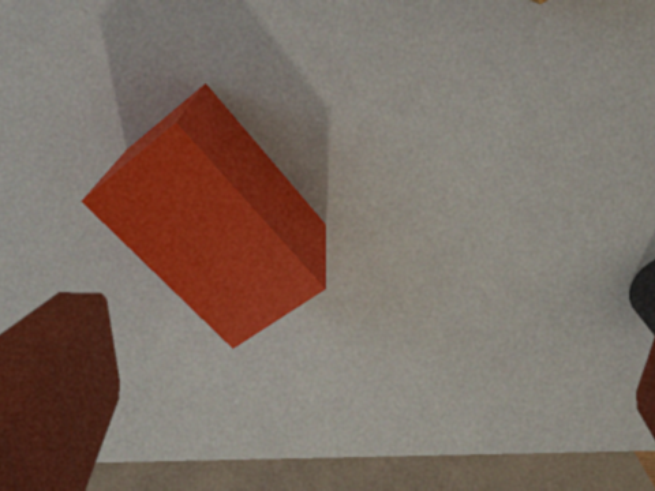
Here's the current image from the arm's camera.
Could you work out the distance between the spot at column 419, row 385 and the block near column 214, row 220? Approx. 131 millimeters
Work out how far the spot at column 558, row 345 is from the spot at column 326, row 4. Approx. 162 millimeters
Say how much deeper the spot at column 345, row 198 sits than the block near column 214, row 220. Approx. 46 millimeters
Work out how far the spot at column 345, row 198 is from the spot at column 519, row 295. Approx. 80 millimeters
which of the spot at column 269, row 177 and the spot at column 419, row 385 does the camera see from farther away The spot at column 419, row 385
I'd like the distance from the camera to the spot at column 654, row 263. Approx. 231 millimeters
